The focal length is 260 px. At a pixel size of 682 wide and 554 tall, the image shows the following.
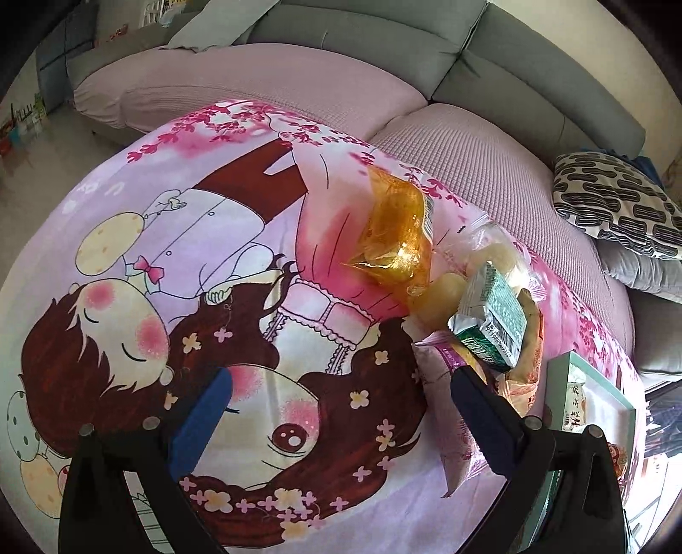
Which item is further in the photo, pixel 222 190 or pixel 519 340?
pixel 222 190

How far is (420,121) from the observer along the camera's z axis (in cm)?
40.7

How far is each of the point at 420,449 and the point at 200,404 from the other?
136 mm

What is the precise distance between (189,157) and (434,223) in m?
0.252

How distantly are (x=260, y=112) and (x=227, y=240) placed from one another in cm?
22.6

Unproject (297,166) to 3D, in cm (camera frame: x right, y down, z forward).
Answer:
(-4.0, -12.0, 22.5)

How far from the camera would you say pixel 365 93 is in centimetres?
44.1

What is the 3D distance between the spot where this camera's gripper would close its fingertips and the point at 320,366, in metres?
0.030

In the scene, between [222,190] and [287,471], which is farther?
[222,190]

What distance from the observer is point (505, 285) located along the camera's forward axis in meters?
0.156

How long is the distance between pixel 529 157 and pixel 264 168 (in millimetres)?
670

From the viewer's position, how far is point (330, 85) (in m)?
0.419

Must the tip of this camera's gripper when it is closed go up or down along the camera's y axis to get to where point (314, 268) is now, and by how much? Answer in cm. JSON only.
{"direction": "up", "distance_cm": 5.2}

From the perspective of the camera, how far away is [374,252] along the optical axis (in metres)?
0.163

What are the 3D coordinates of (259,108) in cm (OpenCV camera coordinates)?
(-11.0, -25.2, 28.0)

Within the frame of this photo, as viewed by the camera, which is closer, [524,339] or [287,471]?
[287,471]

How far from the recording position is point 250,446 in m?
0.125

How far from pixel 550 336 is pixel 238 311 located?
11.92 inches

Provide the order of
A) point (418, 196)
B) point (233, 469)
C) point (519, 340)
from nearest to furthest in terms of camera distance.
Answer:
point (233, 469), point (519, 340), point (418, 196)

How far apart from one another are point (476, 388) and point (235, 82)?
59.5 centimetres

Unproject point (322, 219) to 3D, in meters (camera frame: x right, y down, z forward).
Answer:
(-0.014, -0.058, 0.201)

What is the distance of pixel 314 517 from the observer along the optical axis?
11.1 centimetres

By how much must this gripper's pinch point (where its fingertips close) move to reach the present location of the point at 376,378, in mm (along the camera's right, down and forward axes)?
(24, 20, 30)

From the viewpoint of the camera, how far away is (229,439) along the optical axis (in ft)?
0.409

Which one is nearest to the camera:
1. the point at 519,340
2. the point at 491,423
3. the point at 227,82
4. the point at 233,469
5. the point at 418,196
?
the point at 491,423

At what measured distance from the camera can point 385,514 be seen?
119 mm

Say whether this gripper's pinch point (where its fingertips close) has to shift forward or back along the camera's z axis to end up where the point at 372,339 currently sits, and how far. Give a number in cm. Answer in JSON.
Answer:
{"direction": "forward", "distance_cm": 4.1}
